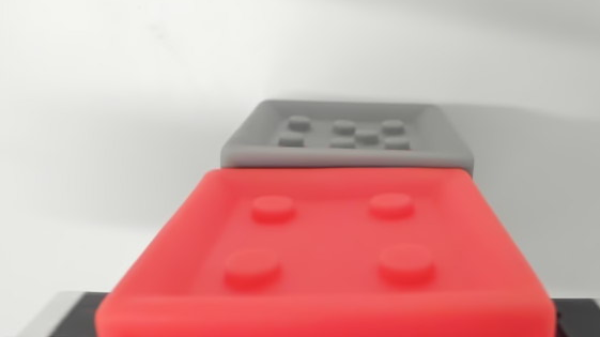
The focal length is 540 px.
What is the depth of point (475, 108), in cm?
16.5
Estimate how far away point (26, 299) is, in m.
0.186
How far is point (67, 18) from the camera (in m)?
0.160
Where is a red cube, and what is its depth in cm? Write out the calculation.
Position in the image: (332, 294)
Edges: (110, 295), (545, 295)
Apparent size = 545 - 110 = 435 px
Actual size ≈ 5.6 cm
Depth = focal length * actual size / apparent size = 540 * 5.6 / 435 = 7.0 cm
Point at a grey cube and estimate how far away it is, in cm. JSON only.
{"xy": [286, 133], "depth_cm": 13.1}
